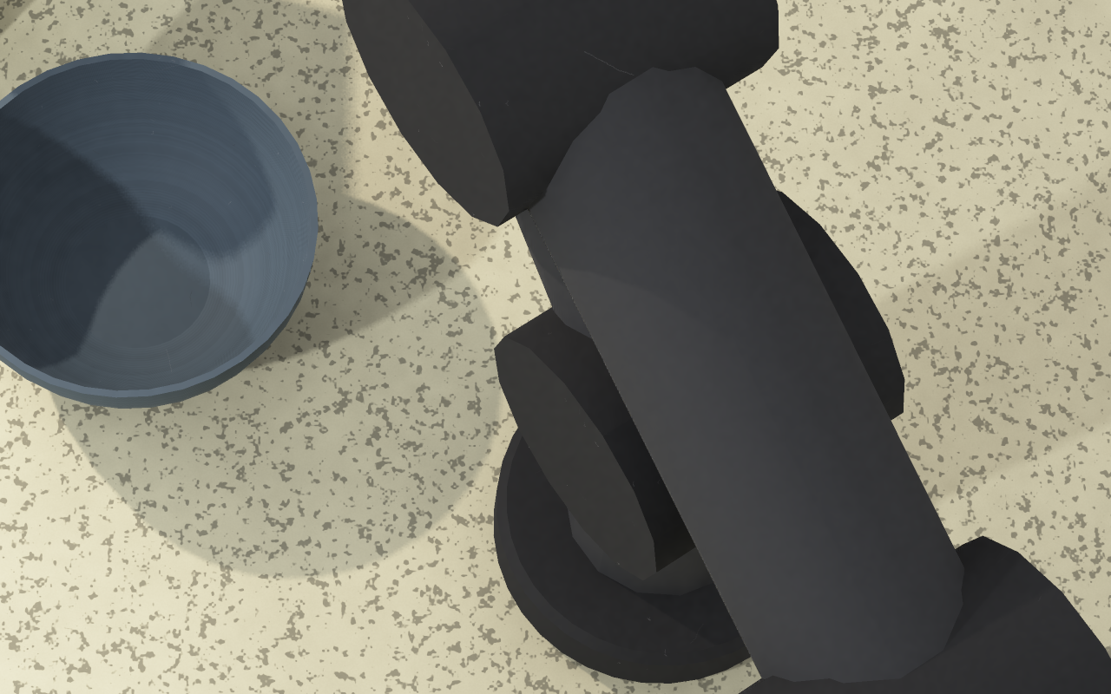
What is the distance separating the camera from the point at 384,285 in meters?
1.384

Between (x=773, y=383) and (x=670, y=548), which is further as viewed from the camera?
(x=670, y=548)

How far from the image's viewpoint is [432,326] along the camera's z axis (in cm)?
137.8

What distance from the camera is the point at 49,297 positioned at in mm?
1365

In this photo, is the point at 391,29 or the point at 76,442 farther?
the point at 76,442

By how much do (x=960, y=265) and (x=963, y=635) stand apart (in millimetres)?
361

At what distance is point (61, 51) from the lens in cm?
141.5

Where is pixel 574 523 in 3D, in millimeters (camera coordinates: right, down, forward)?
(8, 72, 1298)

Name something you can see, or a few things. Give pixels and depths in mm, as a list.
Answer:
- bowl (146, 229): 1382 mm

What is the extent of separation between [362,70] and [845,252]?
23.1cm

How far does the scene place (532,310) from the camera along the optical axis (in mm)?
1384

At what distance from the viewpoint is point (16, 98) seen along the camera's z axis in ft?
4.370

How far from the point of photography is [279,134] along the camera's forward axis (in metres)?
1.336

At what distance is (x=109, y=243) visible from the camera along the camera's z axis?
1378 millimetres

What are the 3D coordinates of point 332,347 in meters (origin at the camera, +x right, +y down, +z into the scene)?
(-0.096, 0.000, 1.371)

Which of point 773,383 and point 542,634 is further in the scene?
point 542,634

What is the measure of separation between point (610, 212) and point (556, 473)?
16.9 centimetres

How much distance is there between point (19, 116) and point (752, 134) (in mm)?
325
